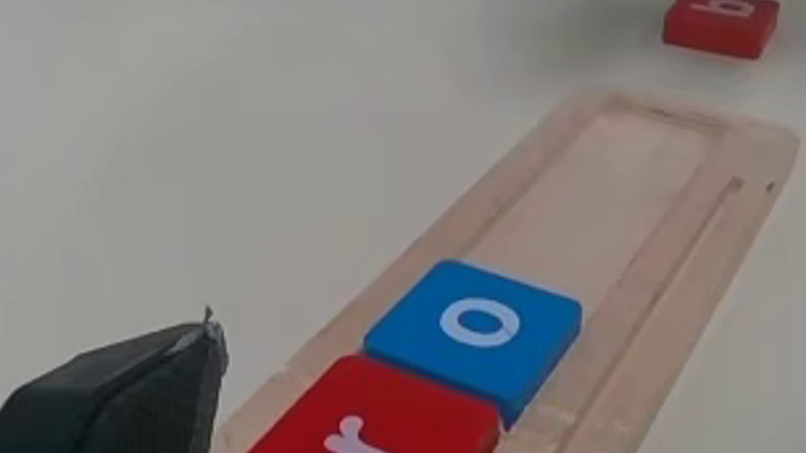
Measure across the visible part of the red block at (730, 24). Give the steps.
Physical size ≈ 3.3 cm
Edges: (668, 14), (772, 31)
Apparent size = √((772 − 668)² + (31 − 14)²) = 105 px
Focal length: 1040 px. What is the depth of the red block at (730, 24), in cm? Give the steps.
Depth = focal length × physical size ÷ apparent size = 1040 × 3.3 ÷ 105 = 32.7 cm
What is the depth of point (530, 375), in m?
0.178
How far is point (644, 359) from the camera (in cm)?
18.9
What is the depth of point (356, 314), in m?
0.201
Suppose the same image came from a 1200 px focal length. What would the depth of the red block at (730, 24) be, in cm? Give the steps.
Depth = focal length × physical size ÷ apparent size = 1200 × 3.3 ÷ 105 = 37.7 cm
